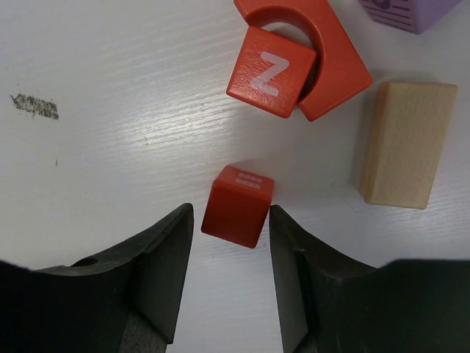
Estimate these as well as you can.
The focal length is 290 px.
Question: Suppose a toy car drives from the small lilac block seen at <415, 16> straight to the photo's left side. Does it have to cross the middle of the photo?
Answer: yes

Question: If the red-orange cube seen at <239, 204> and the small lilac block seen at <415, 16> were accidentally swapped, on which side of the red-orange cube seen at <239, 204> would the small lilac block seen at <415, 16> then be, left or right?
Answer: left

